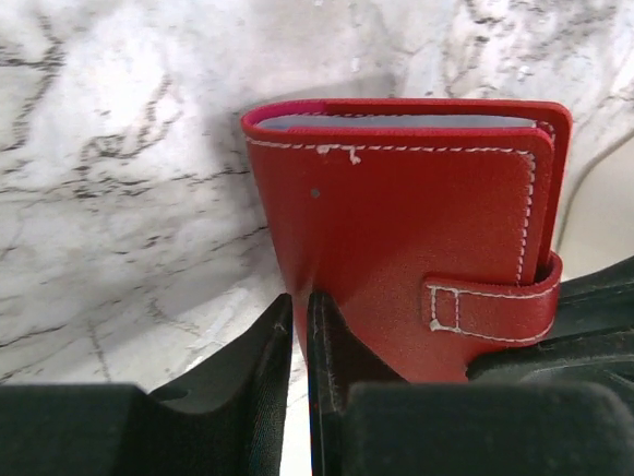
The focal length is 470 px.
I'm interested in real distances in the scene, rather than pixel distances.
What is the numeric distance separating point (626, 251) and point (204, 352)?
0.26m

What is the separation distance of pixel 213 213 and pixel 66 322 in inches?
1.90

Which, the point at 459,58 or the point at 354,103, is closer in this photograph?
the point at 354,103

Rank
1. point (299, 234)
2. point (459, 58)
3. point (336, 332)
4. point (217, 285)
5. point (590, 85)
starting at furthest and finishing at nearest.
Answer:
point (590, 85) → point (459, 58) → point (217, 285) → point (299, 234) → point (336, 332)

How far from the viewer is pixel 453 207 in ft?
0.36

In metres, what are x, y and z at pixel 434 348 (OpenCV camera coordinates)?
(0.036, 0.033, 0.142)

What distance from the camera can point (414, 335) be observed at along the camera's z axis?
14.0 cm

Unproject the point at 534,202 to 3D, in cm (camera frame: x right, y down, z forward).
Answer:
(4.8, -0.8, 10.3)

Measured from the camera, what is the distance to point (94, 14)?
9.7 centimetres

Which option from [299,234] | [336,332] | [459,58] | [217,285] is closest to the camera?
[336,332]

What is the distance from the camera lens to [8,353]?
118 millimetres

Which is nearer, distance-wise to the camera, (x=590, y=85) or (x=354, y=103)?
(x=354, y=103)

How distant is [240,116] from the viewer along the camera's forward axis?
5.07 inches

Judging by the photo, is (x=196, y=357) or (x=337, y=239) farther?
(x=196, y=357)

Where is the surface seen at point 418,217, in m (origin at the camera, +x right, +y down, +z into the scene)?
(0.024, -0.005, 0.113)

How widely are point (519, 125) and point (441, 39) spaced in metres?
0.07

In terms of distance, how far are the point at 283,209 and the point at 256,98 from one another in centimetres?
3.2

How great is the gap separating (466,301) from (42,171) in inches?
4.20

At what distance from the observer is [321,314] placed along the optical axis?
12.0cm

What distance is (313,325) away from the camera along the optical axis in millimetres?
113

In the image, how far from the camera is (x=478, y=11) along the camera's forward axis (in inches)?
6.63

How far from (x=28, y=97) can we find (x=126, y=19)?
0.03 m

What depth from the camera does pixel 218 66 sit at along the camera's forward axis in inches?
4.68
